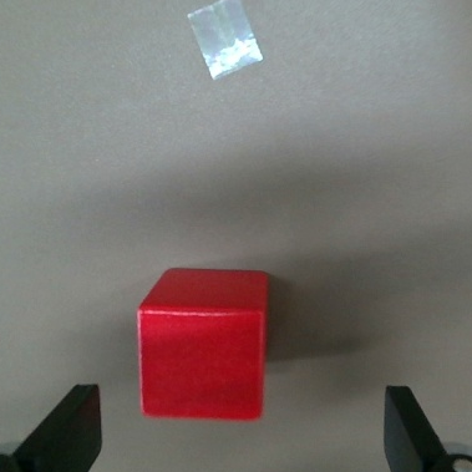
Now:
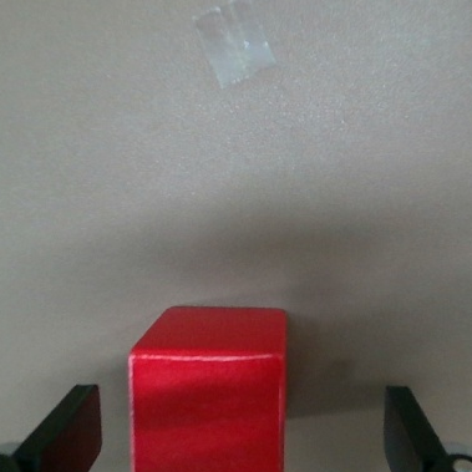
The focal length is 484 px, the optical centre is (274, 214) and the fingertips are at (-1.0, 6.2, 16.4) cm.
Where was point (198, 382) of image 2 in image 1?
[195, 333]
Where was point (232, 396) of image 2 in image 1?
[222, 345]
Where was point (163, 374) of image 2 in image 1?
[166, 326]
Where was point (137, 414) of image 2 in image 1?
[145, 357]
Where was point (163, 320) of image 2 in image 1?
[164, 281]
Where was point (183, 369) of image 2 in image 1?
[182, 322]
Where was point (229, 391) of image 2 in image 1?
[220, 341]
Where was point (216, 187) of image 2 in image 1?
[208, 166]
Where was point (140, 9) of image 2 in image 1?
[140, 5]
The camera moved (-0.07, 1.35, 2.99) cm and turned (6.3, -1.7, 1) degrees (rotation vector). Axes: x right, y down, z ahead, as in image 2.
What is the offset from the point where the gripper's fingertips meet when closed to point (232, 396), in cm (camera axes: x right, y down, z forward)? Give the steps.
Match in image 1: (222, 345)
Lens distortion: small
With the camera's turn undone = (222, 345) rotated by (-6.3, 1.7, -1) degrees = (238, 404)
Parallax in y = 404 - 396 = 8 px, too small to triangulate
Depth ≈ 14.8 cm
Right of the camera = (x - centre x) × depth / focal length = (232 - 274) × 14.8 / 484 = -1.3 cm
Down from the camera = (y - centre y) × depth / focal length = (396 - 214) × 14.8 / 484 = 5.6 cm
Offset = (right, down, depth) - fingertips = (-1.3, 5.6, 14.8) - (-1.0, 6.2, 16.4) = (-0.3, -0.6, -1.6) cm
Would the fingertips close on that exact spot? yes
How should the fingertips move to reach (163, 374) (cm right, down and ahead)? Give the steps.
Match in image 1: (166, 326)
Lens distortion: small
With the camera's turn undone = (166, 326) rotated by (-6.3, 1.7, -1) degrees = (180, 385)
Parallax in x = 180 - 163 = 17 px
Pixels from centre = 180 - 274 = -94 px
Depth = (focal length × move right - pixels from centre × move ahead) / parallax = (484 × (-0.07) - (-94) × 2.99) / 17 = (-33.88 - (-281.06)) / 17 = 247.18 / 17 = 14.5 cm
Right of the camera = (x - centre x) × depth / focal length = (163 - 274) × 14.5 / 484 = -3.3 cm
Down from the camera = (y - centre y) × depth / focal length = (374 - 214) × 14.5 / 484 = 4.8 cm
Offset = (right, down, depth) - fingertips = (-3.3, 4.8, 14.5) - (-1.0, 6.2, 16.4) = (-2.3, -1.4, -1.9) cm
Would the fingertips close on that exact spot? maybe
